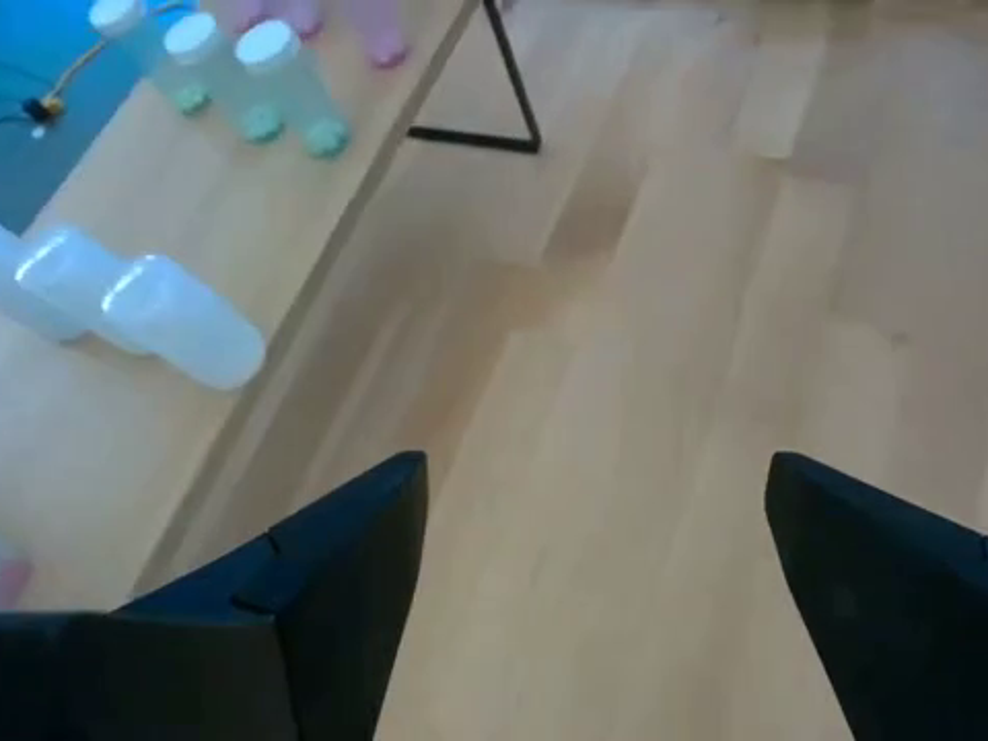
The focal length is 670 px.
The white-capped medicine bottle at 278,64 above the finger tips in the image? Yes
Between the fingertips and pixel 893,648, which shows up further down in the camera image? Pixel 893,648
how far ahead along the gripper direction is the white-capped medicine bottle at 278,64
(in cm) 23cm
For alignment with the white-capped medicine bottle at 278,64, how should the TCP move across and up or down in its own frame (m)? Left by 0.13m, up by 0.09m
